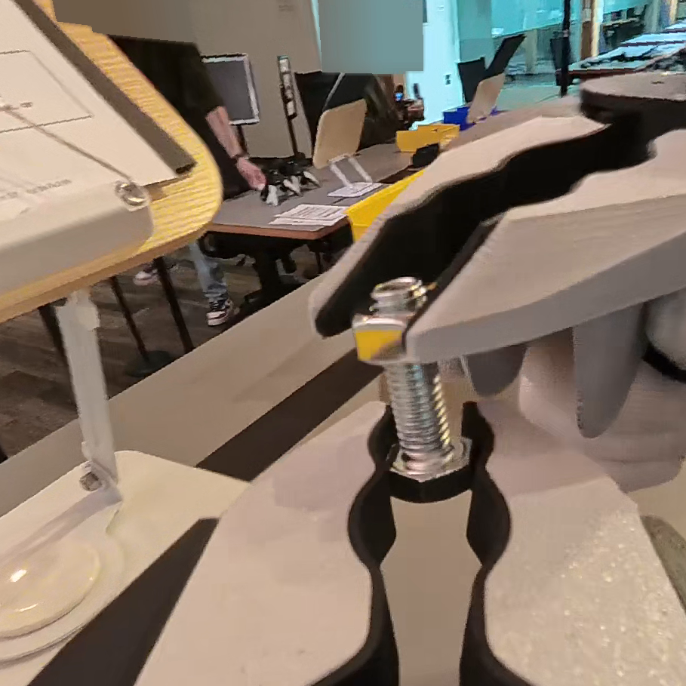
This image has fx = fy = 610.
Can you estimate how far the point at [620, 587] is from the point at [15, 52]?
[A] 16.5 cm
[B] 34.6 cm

[B] 34.6 cm

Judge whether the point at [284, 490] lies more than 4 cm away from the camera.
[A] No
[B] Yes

[B] Yes

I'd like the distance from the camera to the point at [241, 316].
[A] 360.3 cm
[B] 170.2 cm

[A] 360.3 cm

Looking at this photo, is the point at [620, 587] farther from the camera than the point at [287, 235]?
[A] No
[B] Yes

[A] No

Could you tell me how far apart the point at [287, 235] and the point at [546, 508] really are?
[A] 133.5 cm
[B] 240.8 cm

[B] 240.8 cm

